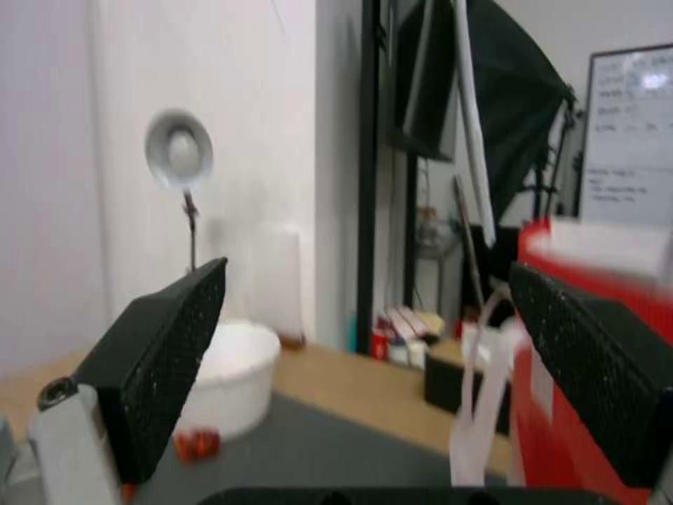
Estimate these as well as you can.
In three-dimensional space, how far apart are the spot at (351, 228) and the spot at (462, 214)? In inches, please.
Close to 64.4 inches.
Of the two, the spot at (462, 214) and the spot at (172, 221), which one is farther back?
The spot at (462, 214).
Of the spot at (204, 451) and the spot at (263, 159), which one is farther from the camera?
the spot at (263, 159)
Is the spot at (351, 228) nearer the camera than the spot at (242, 69), or is it the reverse?
Looks like the spot at (242, 69).
